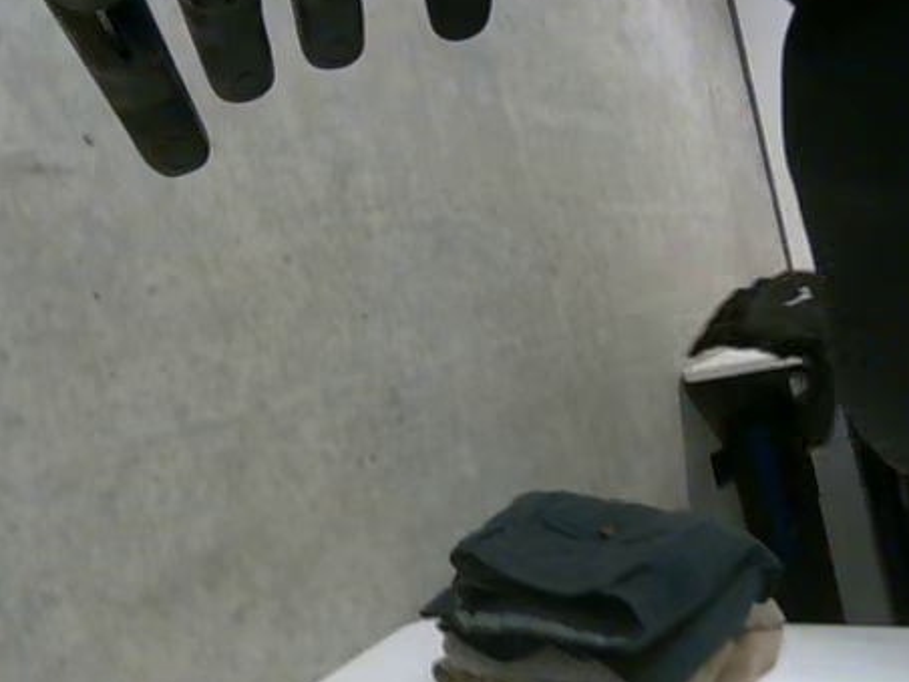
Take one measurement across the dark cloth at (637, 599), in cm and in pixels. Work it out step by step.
Physical span ≈ 21.9 cm
Edge pixels: (460, 545), (740, 630)
Apparent span = √((740 - 460)² + (630 - 545)²) = 293 px
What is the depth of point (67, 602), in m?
0.665
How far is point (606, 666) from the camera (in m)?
0.540
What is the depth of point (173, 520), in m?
0.757
